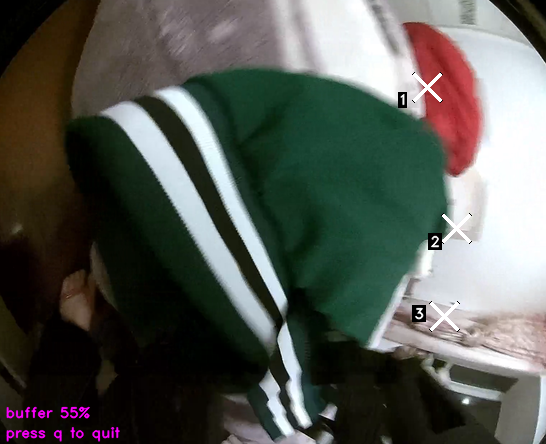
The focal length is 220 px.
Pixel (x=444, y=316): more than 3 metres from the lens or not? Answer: no
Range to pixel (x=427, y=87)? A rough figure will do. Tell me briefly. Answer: About 0.8 metres from the camera.
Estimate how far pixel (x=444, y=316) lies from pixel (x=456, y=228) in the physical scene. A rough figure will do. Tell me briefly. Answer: About 0.8 metres, straight-line.
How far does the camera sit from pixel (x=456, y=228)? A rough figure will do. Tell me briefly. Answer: Its depth is about 1.5 metres.
